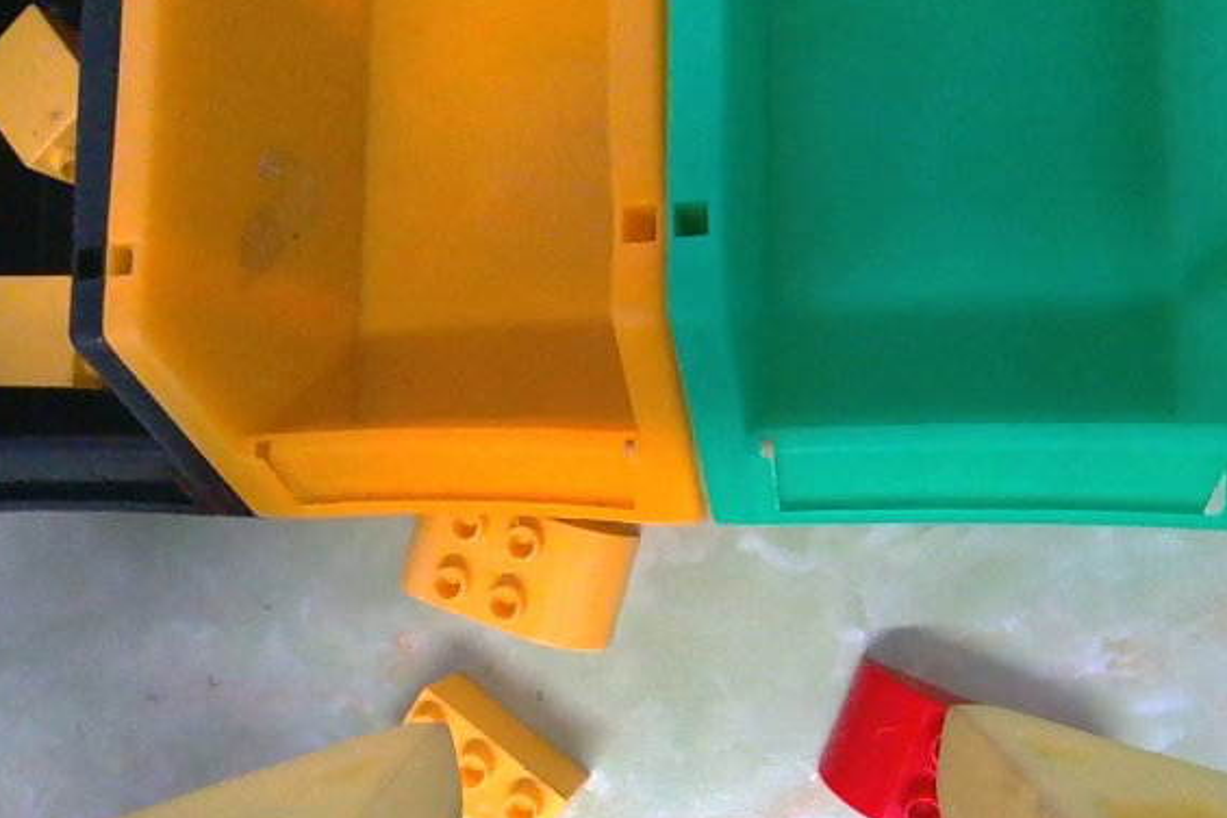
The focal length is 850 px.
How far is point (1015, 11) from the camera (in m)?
0.216
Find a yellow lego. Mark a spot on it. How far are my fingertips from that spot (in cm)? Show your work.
Where the fingertips would meet: pixel (697, 755), depth ≈ 9.3 cm
Yellow lego: pixel (31, 66), depth ≈ 24.4 cm
Forward = object depth - fingertip depth = 24.4 - 9.3 = 15.1 cm
Right of the fingertips ≈ -19.1 cm
Down from the fingertips ≈ -14.1 cm
Distance = √(forward² + right² + down²) = √(15.1² + (-19.1)² + (-14.1)²) = 28.1 cm
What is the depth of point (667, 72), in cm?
15.6
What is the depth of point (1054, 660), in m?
0.207
